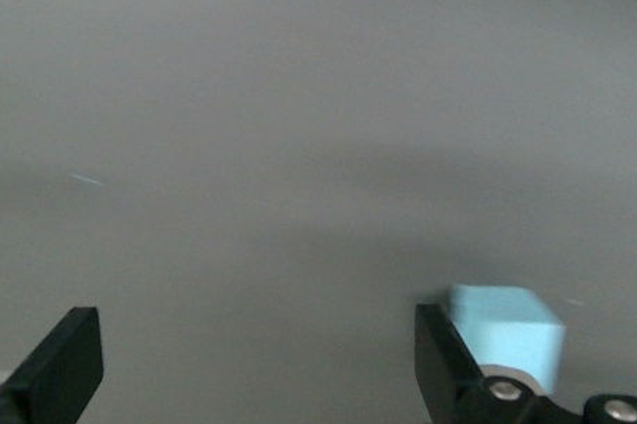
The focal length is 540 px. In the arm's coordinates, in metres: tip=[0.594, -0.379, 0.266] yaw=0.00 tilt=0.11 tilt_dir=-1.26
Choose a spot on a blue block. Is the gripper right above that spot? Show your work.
Blue block: at (506, 325)
Where the gripper would land: (269, 151)
Gap right in the picture ~ 0.176 m
Gap up in the picture ~ -0.129 m
Picture right, in the arm's axes = (cos(yaw), sin(yaw)) = (cos(0.00), sin(0.00)) = (1.000, 0.000)
Picture up, in the arm's axes = (-sin(yaw), cos(yaw)) = (0.000, 1.000)
Move = gap right * picture right + gap up * picture up = 0.176 * (1.000, 0.000) + (-0.129) * (0.000, 1.000) = (0.176, -0.129) m
Goal = tip + move = (0.594, -0.379) + (0.176, -0.129) = (0.770, -0.508) m
Length of the move = sqrt(0.176**2 + (-0.129)**2) = 0.218 m
Lined up (within 0.02 m)? 0.218 >= 0.02, so no
